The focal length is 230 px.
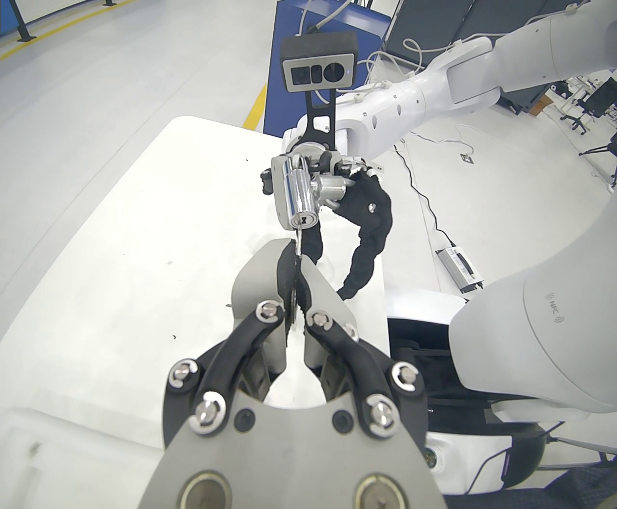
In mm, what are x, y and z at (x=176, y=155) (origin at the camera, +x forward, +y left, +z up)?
(552, 290, 250)

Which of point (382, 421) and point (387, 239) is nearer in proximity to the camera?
point (382, 421)

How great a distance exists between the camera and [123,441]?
26.4 cm

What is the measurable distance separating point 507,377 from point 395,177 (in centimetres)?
172.5

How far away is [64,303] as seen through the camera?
0.335 metres

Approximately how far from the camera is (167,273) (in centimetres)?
39.7

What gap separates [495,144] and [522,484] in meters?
3.232

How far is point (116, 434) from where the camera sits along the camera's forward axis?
0.271 m

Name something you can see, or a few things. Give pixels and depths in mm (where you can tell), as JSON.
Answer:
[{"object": "key", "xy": [298, 239]}, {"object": "keyhole", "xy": [303, 220], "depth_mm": 143}, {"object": "lock", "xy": [298, 191], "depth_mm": 144}, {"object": "black fabric strap", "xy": [366, 226]}]

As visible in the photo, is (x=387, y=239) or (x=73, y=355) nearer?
(x=73, y=355)

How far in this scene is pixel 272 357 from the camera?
89 mm

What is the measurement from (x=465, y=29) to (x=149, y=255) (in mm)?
4368

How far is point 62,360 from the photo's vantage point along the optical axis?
29.8cm

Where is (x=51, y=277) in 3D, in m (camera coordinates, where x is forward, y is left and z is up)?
(0.350, 0.396, -0.031)

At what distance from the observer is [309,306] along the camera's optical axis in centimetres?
10.2

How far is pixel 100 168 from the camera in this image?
4.150ft

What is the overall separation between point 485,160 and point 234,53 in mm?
2879

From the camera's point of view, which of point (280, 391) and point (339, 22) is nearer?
point (280, 391)
